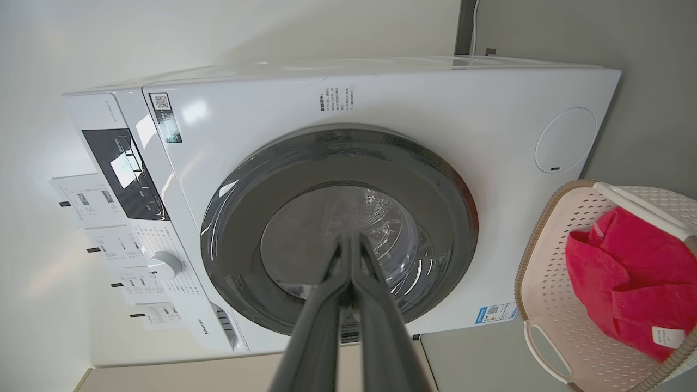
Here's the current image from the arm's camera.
depth of the spot at (x=292, y=291): 52.1 centimetres.
